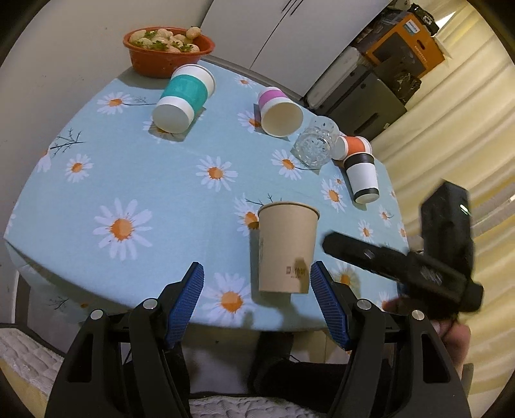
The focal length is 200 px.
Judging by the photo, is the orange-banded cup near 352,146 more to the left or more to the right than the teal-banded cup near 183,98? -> right
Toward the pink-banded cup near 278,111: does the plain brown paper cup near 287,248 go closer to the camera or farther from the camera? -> farther
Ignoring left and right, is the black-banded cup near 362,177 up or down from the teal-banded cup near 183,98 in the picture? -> down
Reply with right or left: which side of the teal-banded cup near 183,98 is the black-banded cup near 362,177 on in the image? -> right
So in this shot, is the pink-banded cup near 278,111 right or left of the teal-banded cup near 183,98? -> right
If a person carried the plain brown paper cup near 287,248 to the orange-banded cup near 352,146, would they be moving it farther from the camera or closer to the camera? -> farther
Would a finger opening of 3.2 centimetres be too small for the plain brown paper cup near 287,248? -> Yes
